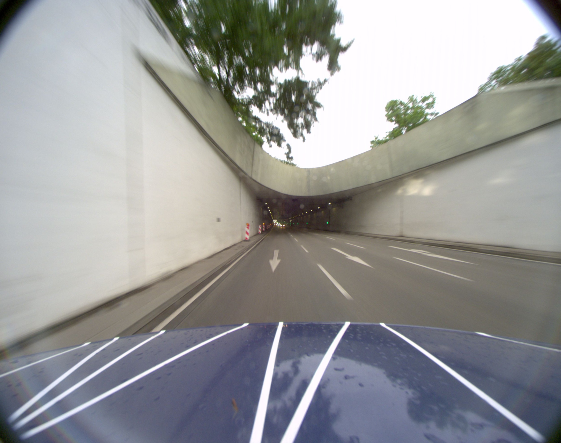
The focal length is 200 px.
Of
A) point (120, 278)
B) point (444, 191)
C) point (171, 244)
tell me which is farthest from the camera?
point (444, 191)

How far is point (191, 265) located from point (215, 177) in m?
4.68

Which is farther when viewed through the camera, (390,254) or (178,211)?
(390,254)

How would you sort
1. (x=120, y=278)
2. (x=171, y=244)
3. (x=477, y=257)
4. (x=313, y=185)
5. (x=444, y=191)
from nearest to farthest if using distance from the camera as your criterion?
1. (x=120, y=278)
2. (x=171, y=244)
3. (x=477, y=257)
4. (x=444, y=191)
5. (x=313, y=185)

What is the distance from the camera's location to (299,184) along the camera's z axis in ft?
83.1

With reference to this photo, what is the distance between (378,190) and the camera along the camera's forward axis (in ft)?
64.6

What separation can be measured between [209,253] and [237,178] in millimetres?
7539

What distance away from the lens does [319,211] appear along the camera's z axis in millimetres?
46459

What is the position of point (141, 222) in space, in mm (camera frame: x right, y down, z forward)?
(-3133, -21, 4391)

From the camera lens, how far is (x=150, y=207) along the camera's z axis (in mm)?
4707

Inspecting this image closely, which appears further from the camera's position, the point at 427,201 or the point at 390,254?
the point at 427,201

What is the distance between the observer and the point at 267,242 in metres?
16.9

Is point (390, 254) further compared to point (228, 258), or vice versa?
point (390, 254)

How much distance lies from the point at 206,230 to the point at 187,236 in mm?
1754

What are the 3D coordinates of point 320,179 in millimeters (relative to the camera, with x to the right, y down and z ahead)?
(4901, -5521, 24761)

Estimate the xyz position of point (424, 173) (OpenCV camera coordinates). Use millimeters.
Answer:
(9894, -3447, 13605)

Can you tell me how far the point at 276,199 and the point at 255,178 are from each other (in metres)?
13.1

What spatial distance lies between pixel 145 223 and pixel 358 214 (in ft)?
78.1

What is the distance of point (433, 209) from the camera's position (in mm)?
12886

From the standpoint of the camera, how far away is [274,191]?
71.5ft

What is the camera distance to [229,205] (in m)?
12.0

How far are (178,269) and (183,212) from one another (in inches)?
70.1

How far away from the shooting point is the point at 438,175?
12.5m
